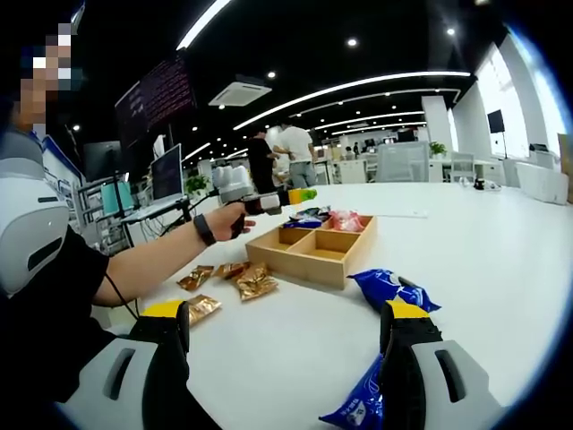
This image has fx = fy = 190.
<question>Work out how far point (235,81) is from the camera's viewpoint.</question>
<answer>Looks like 2.3 meters.</answer>
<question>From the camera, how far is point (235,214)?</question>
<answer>Roughly 0.4 meters from the viewpoint.</answer>
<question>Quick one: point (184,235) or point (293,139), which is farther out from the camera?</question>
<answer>Point (293,139) is farther.</answer>
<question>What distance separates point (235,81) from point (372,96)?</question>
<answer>The distance is about 3.7 meters.</answer>
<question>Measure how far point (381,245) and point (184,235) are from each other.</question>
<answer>Best guess: 0.4 meters.</answer>
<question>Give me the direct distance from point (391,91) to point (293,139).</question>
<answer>Close to 3.5 meters.</answer>
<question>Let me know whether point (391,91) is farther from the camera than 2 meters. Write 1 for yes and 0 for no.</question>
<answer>1</answer>
